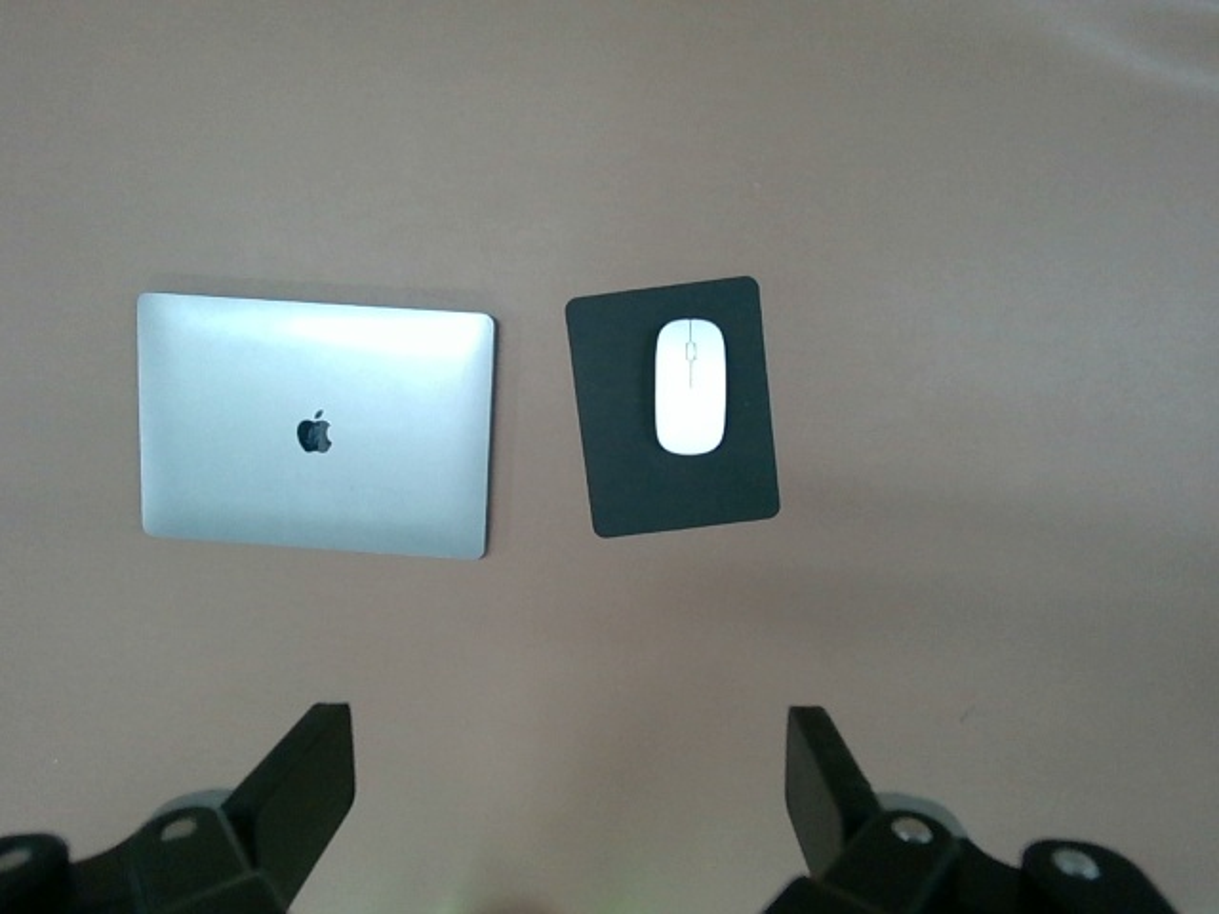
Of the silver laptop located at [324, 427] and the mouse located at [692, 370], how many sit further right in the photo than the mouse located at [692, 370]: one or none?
none
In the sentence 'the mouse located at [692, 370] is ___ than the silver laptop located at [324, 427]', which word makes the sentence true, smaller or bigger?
smaller
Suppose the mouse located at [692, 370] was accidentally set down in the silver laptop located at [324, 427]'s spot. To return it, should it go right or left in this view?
right
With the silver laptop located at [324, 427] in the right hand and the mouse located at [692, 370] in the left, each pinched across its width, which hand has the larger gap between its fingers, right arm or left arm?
right arm
